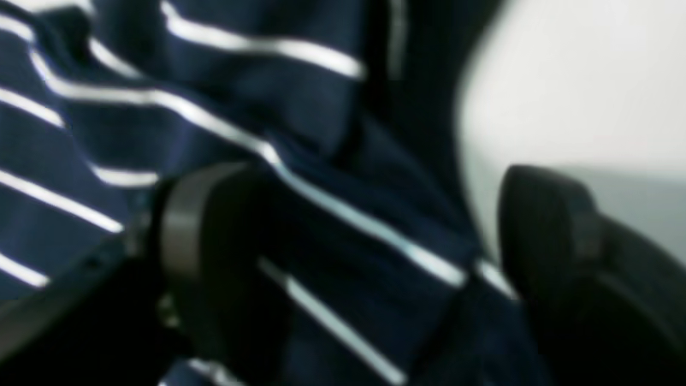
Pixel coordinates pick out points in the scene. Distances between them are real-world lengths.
[request] distance between the point at x=34, y=250 and the point at x=661, y=158?
[reply] About 16.6 centimetres, straight-line.
[request] please estimate depth for the point at x=582, y=130
[reply] Roughly 10.9 centimetres.
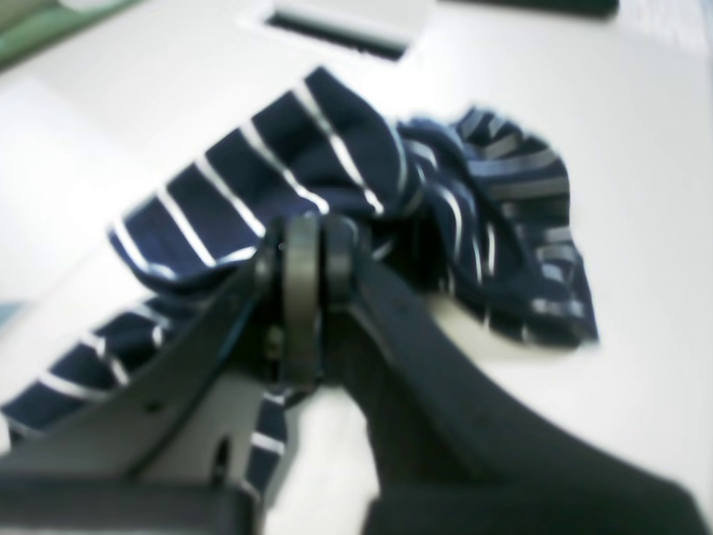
[request] distance between the point at x=75, y=316 and the point at x=535, y=374?
[reply] About 29.7 centimetres, straight-line.
[request] please estimate depth for the point at x=605, y=200
[reply] Roughly 34.6 centimetres.
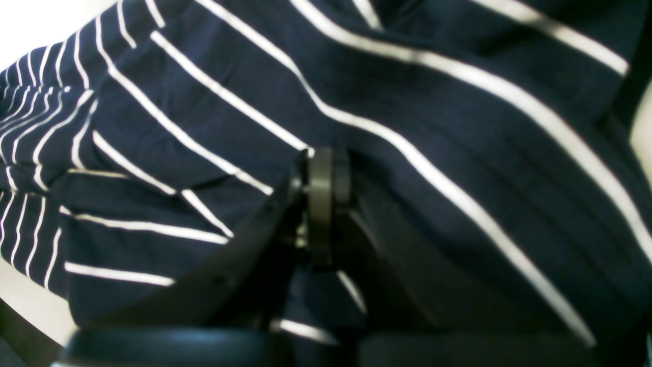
[request] distance between the point at x=433, y=268 and the point at x=528, y=265?
[reply] About 5.1 centimetres, straight-line.
[request] please estimate depth for the point at x=371, y=136
[reply] Roughly 10.1 centimetres.
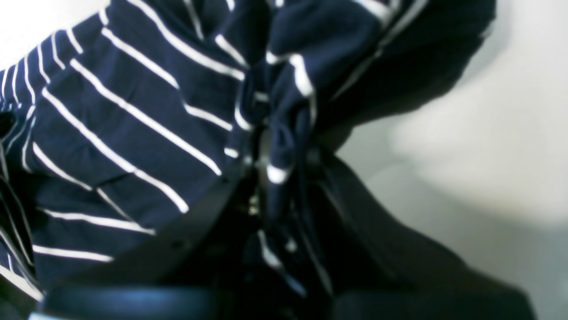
[request] distance between the point at x=356, y=141 and the point at x=559, y=79?
[reply] About 7.6 centimetres, straight-line.
[request] please estimate depth for the point at x=391, y=157
[reply] Roughly 11.0 centimetres.
